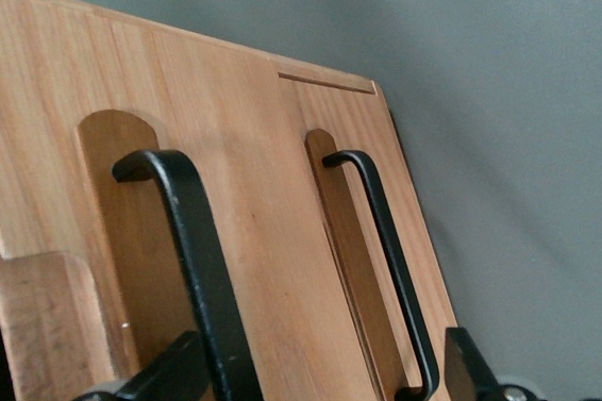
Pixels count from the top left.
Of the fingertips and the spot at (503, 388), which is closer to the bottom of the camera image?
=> The spot at (503, 388)
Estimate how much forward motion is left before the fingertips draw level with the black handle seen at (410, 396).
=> Roughly 2.9 inches
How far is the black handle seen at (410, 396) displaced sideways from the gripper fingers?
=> 1.8 inches right
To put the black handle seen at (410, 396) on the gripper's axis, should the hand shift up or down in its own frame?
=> Down
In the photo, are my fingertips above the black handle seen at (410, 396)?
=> Yes
